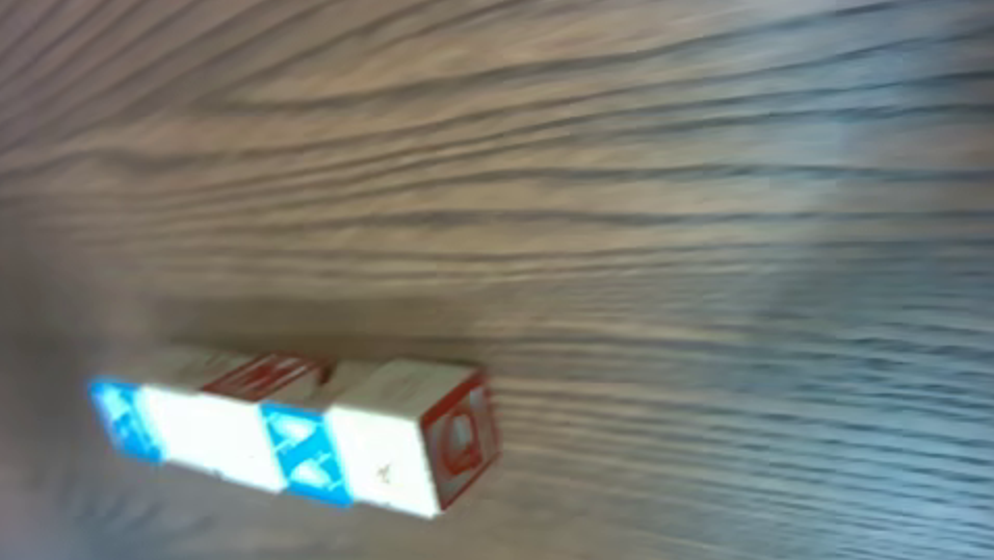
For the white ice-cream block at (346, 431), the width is 4 cm.
